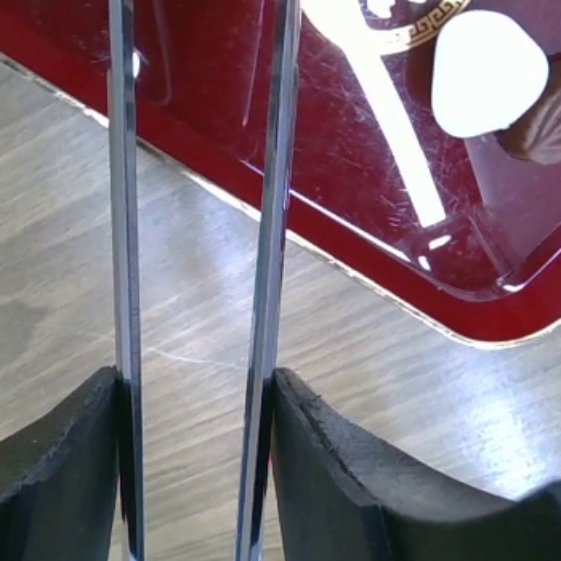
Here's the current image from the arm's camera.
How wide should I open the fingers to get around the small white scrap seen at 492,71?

34 millimetres

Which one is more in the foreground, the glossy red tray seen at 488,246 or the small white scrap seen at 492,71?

Looks like the small white scrap.

